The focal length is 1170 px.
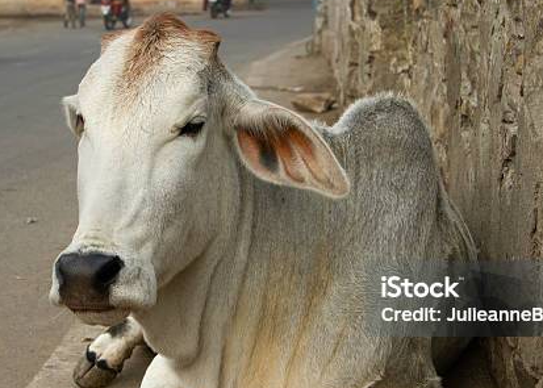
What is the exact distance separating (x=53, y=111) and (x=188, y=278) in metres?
9.02

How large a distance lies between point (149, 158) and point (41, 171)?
19.1ft

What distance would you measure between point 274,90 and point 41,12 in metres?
24.3

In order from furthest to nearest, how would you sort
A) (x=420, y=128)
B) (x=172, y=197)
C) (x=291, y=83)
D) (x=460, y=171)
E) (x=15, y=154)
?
(x=291, y=83), (x=15, y=154), (x=460, y=171), (x=420, y=128), (x=172, y=197)

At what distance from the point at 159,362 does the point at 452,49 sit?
1801mm

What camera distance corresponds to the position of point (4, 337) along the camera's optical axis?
4.67 meters

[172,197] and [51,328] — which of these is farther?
[51,328]

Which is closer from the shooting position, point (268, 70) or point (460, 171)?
point (460, 171)

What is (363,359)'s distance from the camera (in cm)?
314

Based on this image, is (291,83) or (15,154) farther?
(291,83)

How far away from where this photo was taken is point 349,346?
3.15 metres

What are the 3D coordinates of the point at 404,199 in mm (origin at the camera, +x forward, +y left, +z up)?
(3433, -392, -16)

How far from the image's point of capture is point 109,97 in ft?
9.61

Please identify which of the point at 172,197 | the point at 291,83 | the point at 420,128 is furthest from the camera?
the point at 291,83

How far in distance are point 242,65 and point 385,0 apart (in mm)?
9705

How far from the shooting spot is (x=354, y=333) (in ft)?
10.4

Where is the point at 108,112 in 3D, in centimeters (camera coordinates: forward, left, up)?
(290, 40, 20)

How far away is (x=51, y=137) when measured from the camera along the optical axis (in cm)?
1017

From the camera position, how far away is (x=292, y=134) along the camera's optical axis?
304 centimetres

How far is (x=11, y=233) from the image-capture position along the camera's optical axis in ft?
21.4

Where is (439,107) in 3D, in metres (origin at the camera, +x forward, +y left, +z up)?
(4.78, -0.69, 0.36)

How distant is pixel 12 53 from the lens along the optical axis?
19226 mm

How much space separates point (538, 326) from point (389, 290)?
1.40ft
